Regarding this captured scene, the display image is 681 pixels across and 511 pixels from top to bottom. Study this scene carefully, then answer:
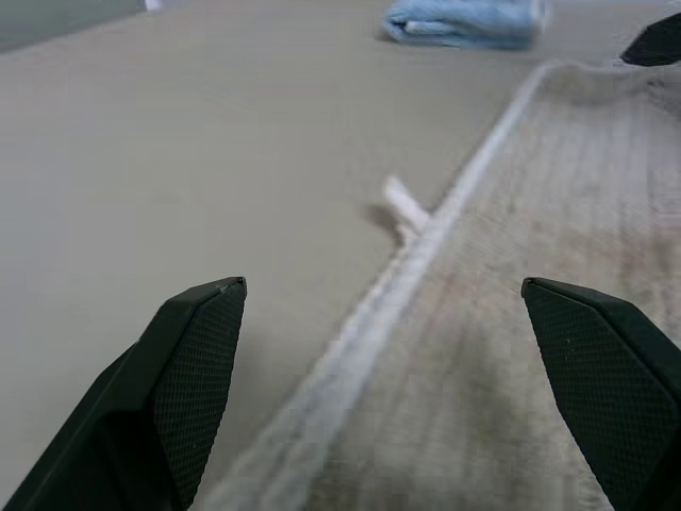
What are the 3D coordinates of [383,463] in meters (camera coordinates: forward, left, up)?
(0.119, -0.012, -0.058)

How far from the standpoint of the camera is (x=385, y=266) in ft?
0.60

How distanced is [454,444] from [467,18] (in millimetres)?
448

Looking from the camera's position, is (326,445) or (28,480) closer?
(28,480)

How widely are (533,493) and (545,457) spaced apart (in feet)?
0.04

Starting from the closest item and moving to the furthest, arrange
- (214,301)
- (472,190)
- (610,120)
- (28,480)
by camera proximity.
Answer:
(28,480) < (214,301) < (472,190) < (610,120)

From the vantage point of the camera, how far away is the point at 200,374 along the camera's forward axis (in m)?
0.07

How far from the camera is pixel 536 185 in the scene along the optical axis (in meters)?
0.23

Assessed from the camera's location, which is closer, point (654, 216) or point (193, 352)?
point (193, 352)

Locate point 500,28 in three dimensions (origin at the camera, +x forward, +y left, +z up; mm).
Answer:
(428, -163, 238)

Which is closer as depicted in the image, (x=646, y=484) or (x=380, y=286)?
(x=646, y=484)

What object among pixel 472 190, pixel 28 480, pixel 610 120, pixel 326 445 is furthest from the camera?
pixel 610 120

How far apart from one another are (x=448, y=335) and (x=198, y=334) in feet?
0.33

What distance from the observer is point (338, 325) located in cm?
15.9

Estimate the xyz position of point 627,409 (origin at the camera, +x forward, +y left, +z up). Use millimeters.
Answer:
(66, -45, -24)

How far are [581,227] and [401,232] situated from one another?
84 millimetres

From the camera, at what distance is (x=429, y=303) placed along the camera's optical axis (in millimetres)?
162

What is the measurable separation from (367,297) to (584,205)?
0.413ft

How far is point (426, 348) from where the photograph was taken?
0.15 meters

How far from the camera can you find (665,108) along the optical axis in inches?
12.25

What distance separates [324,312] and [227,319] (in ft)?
0.25

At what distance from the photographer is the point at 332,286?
0.577ft

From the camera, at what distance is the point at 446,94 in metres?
0.34
